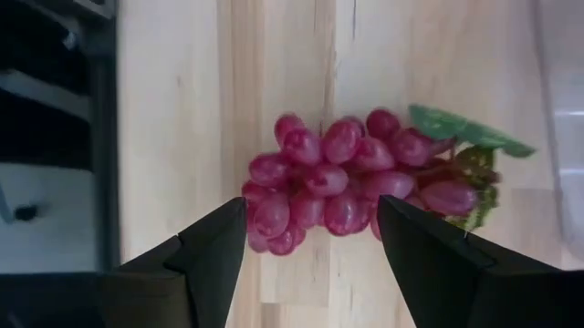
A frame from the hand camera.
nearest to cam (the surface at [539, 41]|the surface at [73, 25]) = the surface at [539, 41]
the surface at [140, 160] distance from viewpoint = 19.5 centimeters
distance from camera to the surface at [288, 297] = 19.1 centimeters
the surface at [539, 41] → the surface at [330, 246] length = 16.9 centimeters
